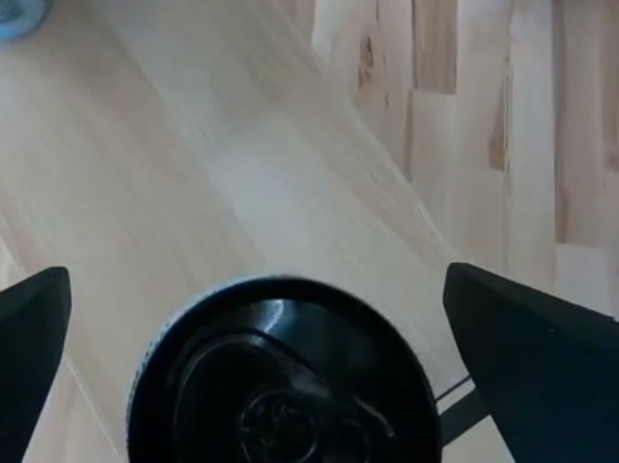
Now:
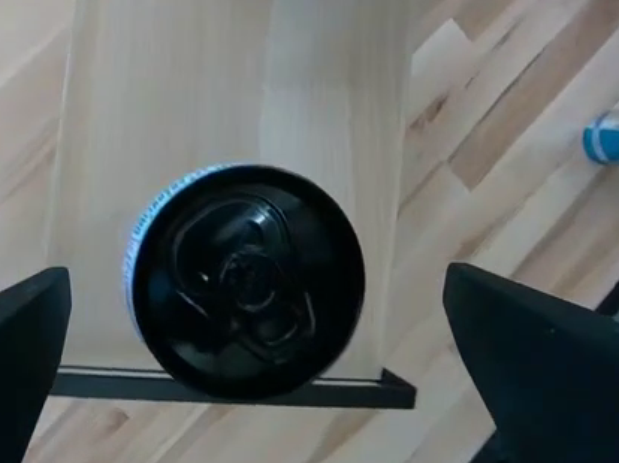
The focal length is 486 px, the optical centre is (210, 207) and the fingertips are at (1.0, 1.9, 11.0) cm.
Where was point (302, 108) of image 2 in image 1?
[251, 156]
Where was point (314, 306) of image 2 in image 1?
[376, 407]
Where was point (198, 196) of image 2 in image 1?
[165, 374]
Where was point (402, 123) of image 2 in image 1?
[347, 101]
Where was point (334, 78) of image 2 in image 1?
[259, 111]
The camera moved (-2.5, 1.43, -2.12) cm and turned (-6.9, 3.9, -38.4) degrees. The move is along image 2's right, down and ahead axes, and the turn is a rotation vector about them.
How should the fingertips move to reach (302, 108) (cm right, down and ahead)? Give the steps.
Same point in image 1: (251, 156)
Lens distortion: small
Corrected for the turn = (251, 156) rotated by (6.9, -3.9, 38.4) degrees = (263, 127)
Disparity in x = 263 - 302 = -39 px
Pixels from centre = 263 - 210 = 53 px
Depth = (focal length · move right - pixels from centre · move ahead) / disparity = (486 · (-2.5) - 53 · (-2.12)) / (-39) = (-1215 - (-112.36)) / (-39) = -1102.64 / (-39) = 28.3 cm
Right of the camera = (x - centre x) · depth / focal length = (302 - 210) · 28.3 / 486 = 5.4 cm
Down from the camera = (y - centre y) · depth / focal length = (108 - 207) · 28.3 / 486 = -5.8 cm
Offset = (right, down, depth) - fingertips = (5.4, -5.8, 28.3) - (1.0, 1.9, 11.0) = (4.4, -7.7, 17.3) cm
Between the fingers? no
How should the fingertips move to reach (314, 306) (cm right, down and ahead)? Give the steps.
Same point in image 1: (376, 407)
Lens distortion: small
Corrected for the turn = (376, 407) rotated by (6.9, -3.9, 38.4) degrees = (204, 389)
Disparity in x = 204 - 314 = -110 px
Pixels from centre = 204 - 210 = -6 px
Depth = (focal length · move right - pixels from centre · move ahead) / disparity = (486 · (-2.5) - (-6) · (-2.12)) / (-110) = (-1215 - 12.72) / (-110) = -1227.72 / (-110) = 11.2 cm
Right of the camera = (x - centre x) · depth / focal length = (314 - 210) · 11.2 / 486 = 2.4 cm
Down from the camera = (y - centre y) · depth / focal length = (306 - 207) · 11.2 / 486 = 2.3 cm
Offset = (right, down, depth) - fingertips = (2.4, 2.3, 11.2) - (1.0, 1.9, 11.0) = (1.4, 0.4, 0.2) cm
Between the fingers? yes
